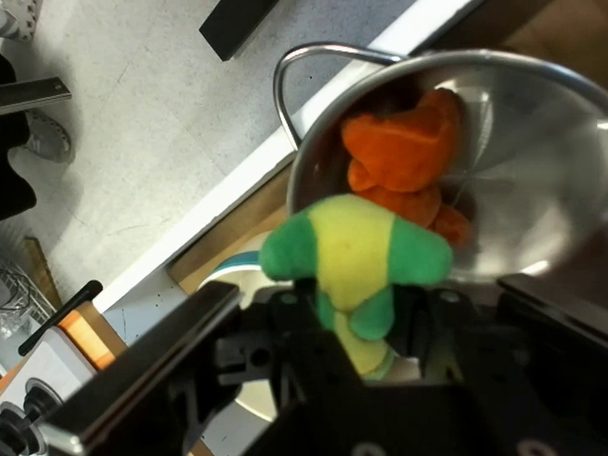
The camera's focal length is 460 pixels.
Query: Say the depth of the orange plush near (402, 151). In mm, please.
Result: 189 millimetres.
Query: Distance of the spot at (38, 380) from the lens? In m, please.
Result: 0.35 metres.
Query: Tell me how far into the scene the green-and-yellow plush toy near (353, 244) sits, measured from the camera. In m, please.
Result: 0.14 metres.
